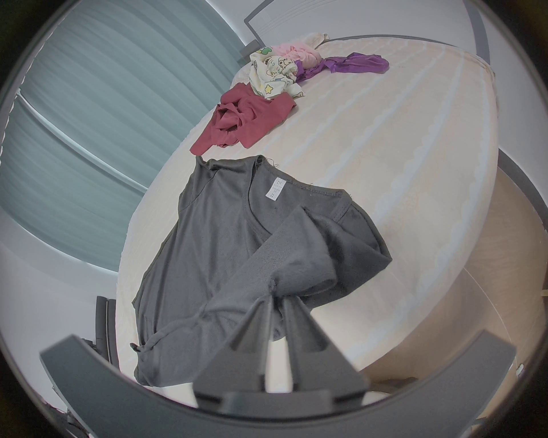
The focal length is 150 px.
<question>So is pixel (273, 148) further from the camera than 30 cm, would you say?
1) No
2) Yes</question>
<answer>1)</answer>
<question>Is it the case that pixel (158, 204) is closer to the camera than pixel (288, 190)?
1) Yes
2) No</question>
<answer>2)</answer>
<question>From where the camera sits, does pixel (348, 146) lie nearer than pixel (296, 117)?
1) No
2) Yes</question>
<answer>2)</answer>
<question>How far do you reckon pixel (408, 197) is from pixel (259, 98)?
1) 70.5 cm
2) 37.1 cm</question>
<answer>2)</answer>
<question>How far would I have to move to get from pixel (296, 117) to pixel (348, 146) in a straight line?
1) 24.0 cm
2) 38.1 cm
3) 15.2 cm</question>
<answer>3)</answer>
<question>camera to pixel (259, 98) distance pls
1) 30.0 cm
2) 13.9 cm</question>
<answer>1)</answer>
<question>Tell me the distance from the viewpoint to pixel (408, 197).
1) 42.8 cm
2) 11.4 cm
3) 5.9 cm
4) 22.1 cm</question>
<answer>2)</answer>
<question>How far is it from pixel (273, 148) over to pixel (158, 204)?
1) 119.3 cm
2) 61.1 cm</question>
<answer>2)</answer>
